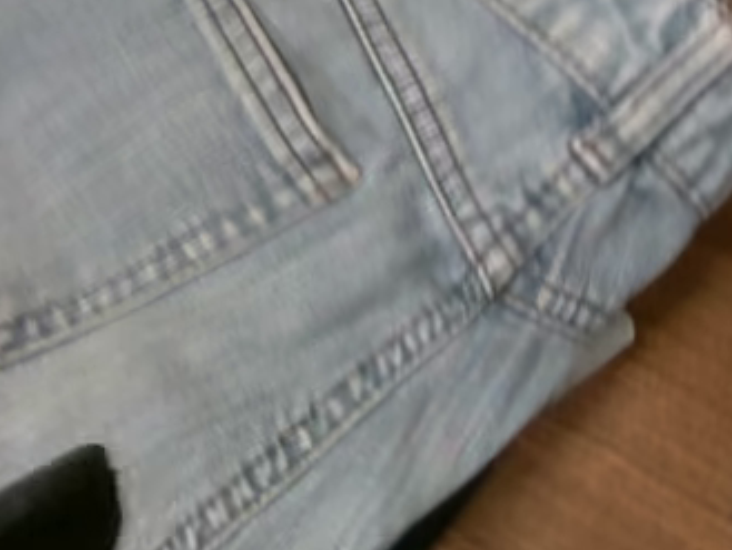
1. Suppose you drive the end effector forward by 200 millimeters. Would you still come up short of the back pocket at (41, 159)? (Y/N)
N
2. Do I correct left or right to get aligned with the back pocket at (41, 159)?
left
